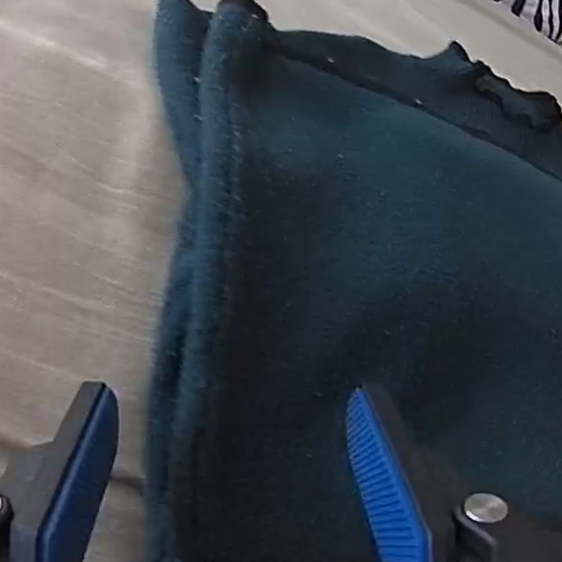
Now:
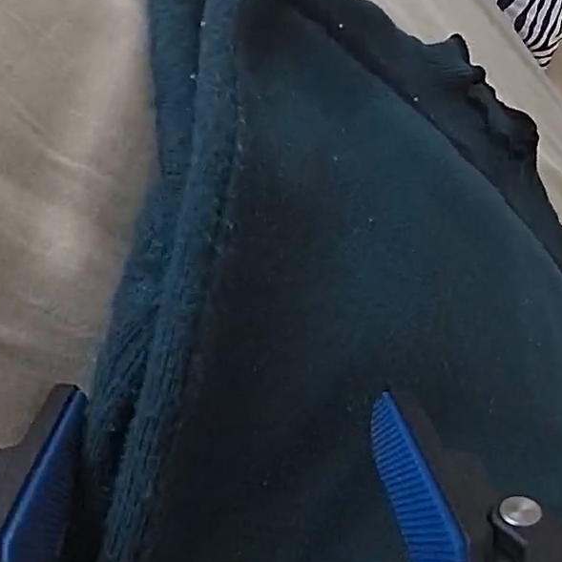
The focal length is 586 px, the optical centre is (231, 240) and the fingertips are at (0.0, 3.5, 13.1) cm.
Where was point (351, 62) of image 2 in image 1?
[345, 85]
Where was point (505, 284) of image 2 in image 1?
[541, 235]
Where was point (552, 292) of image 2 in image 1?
out of view
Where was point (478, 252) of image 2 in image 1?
[503, 212]
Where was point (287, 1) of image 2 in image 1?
[274, 51]
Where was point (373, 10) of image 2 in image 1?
[360, 42]
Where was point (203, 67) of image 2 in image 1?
[203, 108]
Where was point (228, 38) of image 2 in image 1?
[217, 83]
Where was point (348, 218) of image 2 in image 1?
[360, 198]
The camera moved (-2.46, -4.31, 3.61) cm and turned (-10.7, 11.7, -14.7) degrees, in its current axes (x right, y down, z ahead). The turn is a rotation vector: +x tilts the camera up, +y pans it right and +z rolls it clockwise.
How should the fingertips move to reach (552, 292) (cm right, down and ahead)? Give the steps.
In image 1: out of view, so can't triangulate
Depth by eye ≈ 31.4 cm
Right of the camera ≈ 19.4 cm
Down from the camera ≈ 3.1 cm
From the fingertips = (right, down, depth) − fingertips = (19.4, 3.1, 31.4) − (0.0, 3.5, 13.1) = (19.4, -0.4, 18.3) cm
Between the fingers? no
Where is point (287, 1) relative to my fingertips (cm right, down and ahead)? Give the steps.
In image 1: (274, 51)
Lens distortion: too large to triangulate
Depth by eye ≈ 21.1 cm
Right of the camera ≈ 2.2 cm
Down from the camera ≈ -9.2 cm
From the fingertips = (right, down, depth) − fingertips = (2.2, -9.2, 21.1) − (0.0, 3.5, 13.1) = (2.2, -12.7, 8.0) cm
Between the fingers? no
